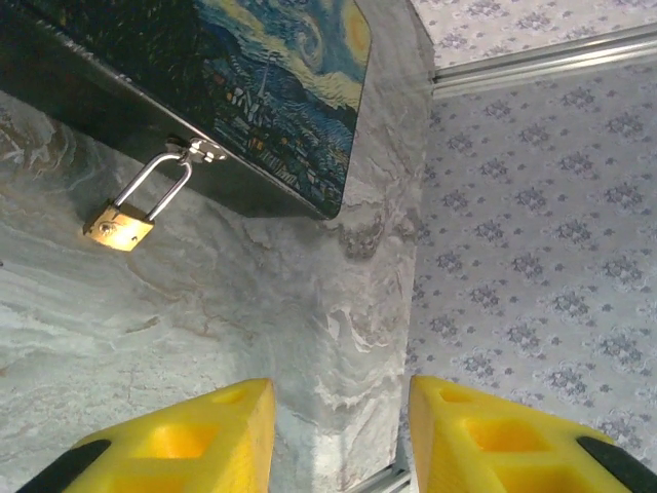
In the end effector's own frame, reaching the painted starry-night box at 269,77 takes a move of 0.042 m to the left, 0.060 m up and 0.189 m forward.
Relative to the end effector, the padlock at 117,227 falls on the left.
Only counting the approach direction, the padlock at 117,227 is forward of the fingertip plane by 0.143 m.
